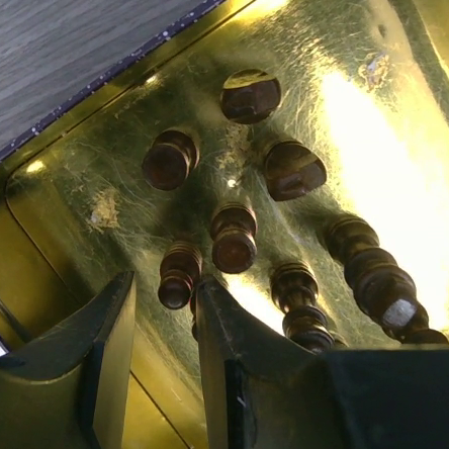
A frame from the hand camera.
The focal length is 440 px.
The gold tray at pixel (440, 73) is on the left or the right of the end effector?
Answer: Right, I think.
Along the gripper's forward direction, how far do the fingertips have left to the gold tray at pixel (440, 73)? Answer in inches.
Answer: Looks like 1.8 inches.
